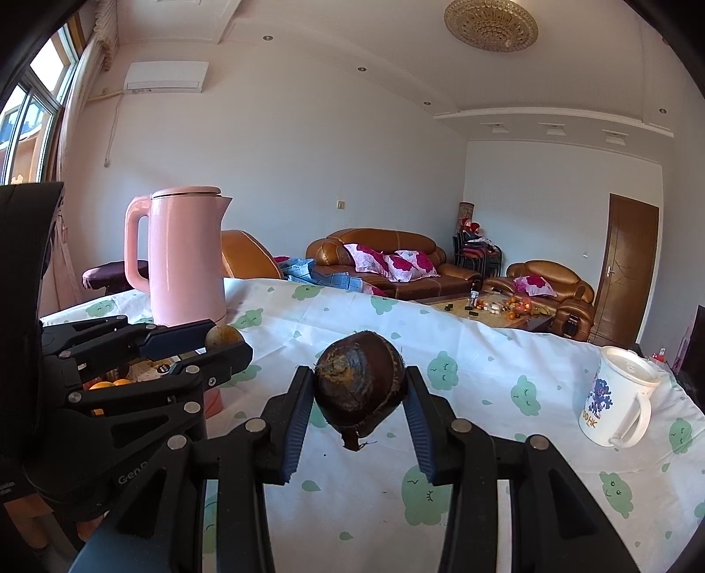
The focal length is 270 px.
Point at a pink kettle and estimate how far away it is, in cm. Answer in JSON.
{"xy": [184, 285], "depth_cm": 34.4}
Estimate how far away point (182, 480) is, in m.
0.048
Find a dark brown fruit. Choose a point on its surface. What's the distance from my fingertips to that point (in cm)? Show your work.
Where the fingertips would meet: at (358, 378), depth: about 12.9 cm
Dark brown fruit: at (358, 385), depth: about 10.2 cm
Forward = object depth - fingertip depth = 10.2 - 12.9 = -2.7 cm
Right of the fingertips: about 0.0 cm
Down from the fingertips: about -0.5 cm
Straight-line distance = sqrt(forward^2 + right^2 + down^2) = sqrt((-2.7)^2 + 0.0^2 + (-0.5)^2) = 2.7 cm
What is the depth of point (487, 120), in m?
2.935
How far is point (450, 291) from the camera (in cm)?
286.2
